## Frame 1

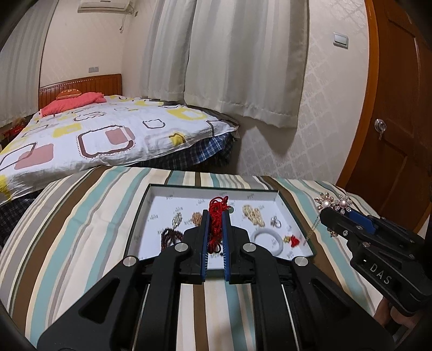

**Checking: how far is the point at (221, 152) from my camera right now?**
113.3 cm

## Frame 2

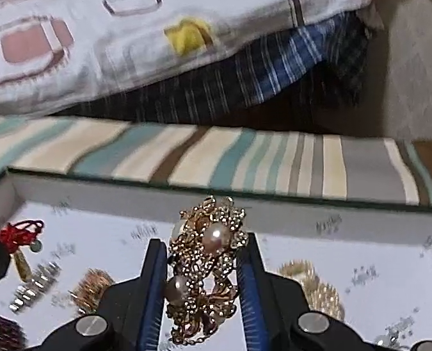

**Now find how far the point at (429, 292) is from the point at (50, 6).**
85.4 cm

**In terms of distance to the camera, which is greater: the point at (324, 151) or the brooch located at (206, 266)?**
the point at (324, 151)

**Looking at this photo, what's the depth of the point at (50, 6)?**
74.8 cm

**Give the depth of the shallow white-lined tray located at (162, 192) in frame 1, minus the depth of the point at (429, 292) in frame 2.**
17.6 cm

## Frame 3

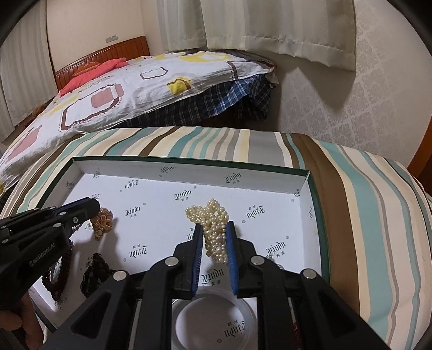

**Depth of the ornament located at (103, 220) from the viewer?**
15.1 cm

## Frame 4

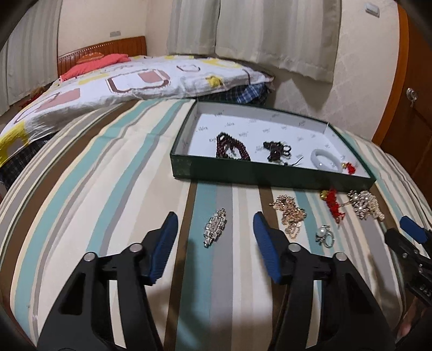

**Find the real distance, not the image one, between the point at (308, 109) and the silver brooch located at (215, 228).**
98.9 cm

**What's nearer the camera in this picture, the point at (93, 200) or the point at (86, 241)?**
the point at (86, 241)

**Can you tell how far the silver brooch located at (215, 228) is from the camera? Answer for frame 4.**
15.1 cm

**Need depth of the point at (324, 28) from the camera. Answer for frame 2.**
71.6 cm

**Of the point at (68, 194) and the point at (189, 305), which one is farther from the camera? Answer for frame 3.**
the point at (68, 194)

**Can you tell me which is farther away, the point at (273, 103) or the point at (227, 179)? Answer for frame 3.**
the point at (273, 103)

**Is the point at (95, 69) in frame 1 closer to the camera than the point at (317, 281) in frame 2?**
nope

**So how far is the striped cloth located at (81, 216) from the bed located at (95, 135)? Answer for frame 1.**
47.0 cm

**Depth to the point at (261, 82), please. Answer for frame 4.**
84.5 cm

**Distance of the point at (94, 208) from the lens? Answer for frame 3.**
13.7 cm

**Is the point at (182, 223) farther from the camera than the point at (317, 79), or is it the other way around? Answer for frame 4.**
the point at (317, 79)

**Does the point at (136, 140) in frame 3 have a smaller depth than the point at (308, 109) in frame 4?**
yep

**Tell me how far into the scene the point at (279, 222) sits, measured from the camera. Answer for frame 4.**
16.4 cm

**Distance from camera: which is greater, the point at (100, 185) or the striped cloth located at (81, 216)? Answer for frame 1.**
the point at (100, 185)

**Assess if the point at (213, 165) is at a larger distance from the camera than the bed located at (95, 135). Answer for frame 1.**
yep

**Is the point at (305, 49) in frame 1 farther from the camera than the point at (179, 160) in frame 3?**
yep

